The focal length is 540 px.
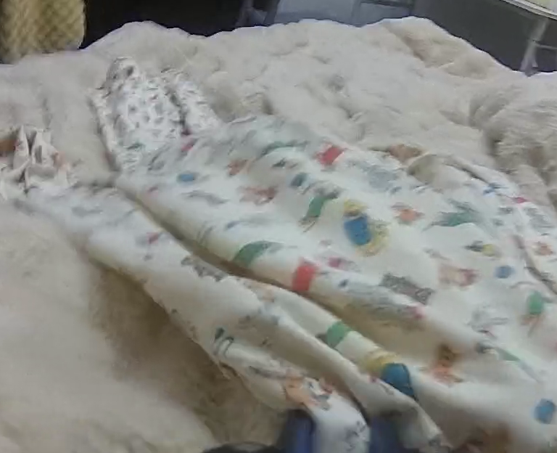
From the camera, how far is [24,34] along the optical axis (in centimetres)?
130.8

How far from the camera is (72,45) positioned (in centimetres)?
142.4

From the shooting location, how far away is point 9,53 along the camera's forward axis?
129.8cm

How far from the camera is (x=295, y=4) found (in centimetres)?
243.5
